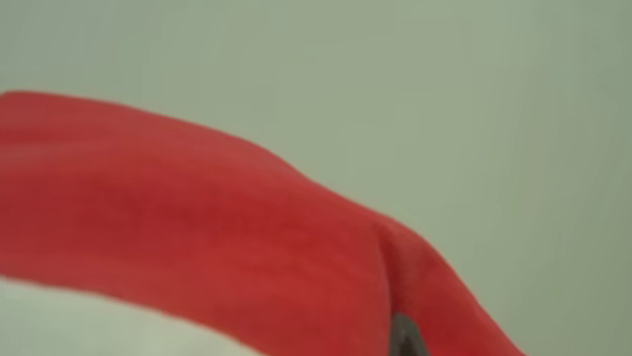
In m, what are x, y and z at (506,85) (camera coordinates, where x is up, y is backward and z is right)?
(0.071, -0.473, 0.146)

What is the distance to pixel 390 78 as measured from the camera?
1.471 ft

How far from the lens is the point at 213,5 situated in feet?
1.350

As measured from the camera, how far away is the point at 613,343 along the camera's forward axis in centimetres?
53.0

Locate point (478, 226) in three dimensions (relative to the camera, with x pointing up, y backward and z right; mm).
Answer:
(-37, -484, 132)

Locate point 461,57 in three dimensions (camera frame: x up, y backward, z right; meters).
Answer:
(0.087, -0.460, 0.107)

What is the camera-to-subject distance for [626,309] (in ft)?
1.732

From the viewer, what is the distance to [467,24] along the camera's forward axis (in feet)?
1.505

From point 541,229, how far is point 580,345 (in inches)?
4.98

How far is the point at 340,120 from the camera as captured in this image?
0.443 meters

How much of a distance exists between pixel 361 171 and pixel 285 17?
113mm

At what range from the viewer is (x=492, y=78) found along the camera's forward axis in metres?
0.470

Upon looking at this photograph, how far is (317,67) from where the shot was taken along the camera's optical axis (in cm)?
43.3

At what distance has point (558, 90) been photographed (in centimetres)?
48.5

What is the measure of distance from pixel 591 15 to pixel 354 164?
224mm

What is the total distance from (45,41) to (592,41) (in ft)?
1.269
